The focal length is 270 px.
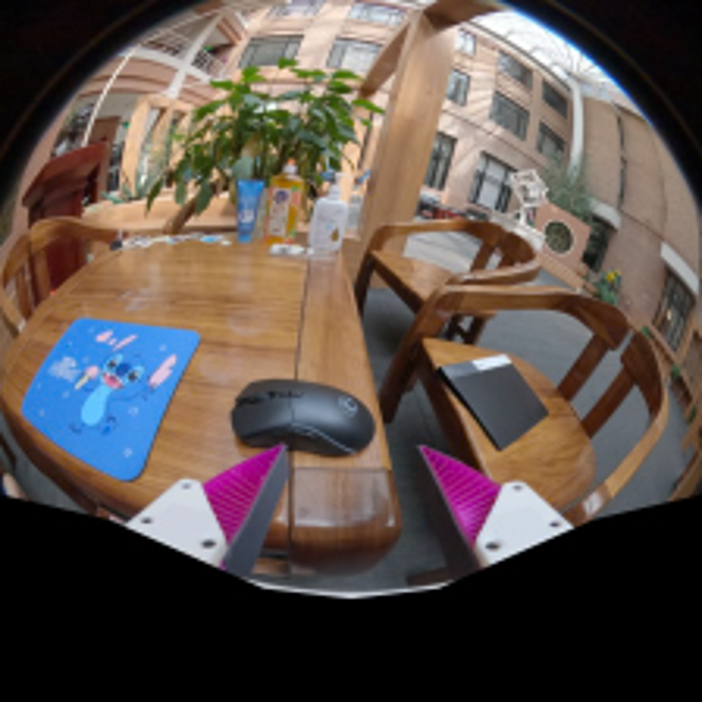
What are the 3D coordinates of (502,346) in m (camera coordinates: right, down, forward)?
(1.038, -0.027, 1.678)

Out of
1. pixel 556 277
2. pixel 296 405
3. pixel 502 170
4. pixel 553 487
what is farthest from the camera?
pixel 502 170

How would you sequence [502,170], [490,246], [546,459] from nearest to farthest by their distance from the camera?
[546,459] → [490,246] → [502,170]

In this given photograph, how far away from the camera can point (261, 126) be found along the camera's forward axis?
749 millimetres

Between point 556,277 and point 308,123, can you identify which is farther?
point 556,277

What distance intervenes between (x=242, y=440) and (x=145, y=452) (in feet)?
0.30

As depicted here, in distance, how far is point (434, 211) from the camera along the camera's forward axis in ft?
19.21

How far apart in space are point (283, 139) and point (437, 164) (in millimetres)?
6824

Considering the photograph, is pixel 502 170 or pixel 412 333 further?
pixel 502 170

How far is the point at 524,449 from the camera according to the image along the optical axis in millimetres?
476

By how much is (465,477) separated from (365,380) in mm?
197

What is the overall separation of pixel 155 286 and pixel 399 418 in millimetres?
912

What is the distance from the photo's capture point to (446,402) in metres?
0.58

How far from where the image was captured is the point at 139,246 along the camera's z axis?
51.7cm

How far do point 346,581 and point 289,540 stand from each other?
1.922 feet

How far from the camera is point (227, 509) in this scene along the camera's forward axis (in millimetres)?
84

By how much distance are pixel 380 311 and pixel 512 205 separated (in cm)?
734.7

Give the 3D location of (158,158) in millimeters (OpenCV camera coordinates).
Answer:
(-3850, -3823, 3237)

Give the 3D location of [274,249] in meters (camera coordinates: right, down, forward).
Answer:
(-0.173, -0.227, 0.570)

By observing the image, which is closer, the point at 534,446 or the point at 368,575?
the point at 534,446

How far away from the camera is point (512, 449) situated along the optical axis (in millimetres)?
469

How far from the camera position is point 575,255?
4840 mm

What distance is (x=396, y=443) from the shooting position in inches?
36.40
